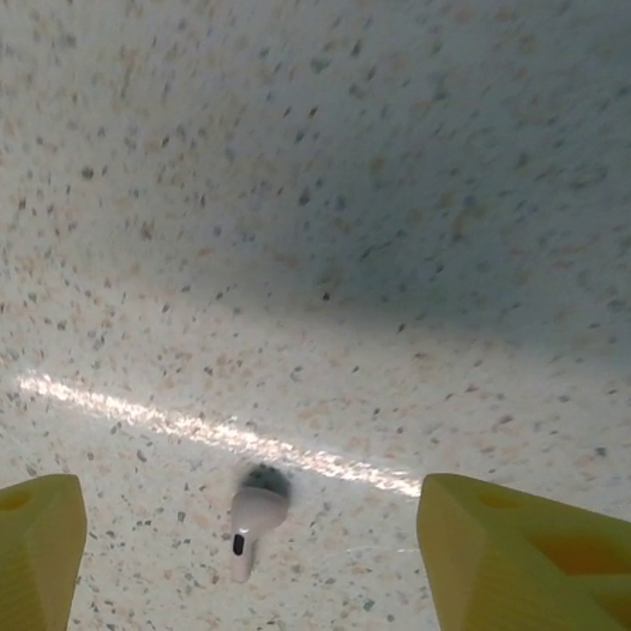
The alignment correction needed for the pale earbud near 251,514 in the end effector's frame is 0.1 cm right and 5.2 cm down.
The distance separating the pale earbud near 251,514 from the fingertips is 6.8 cm.
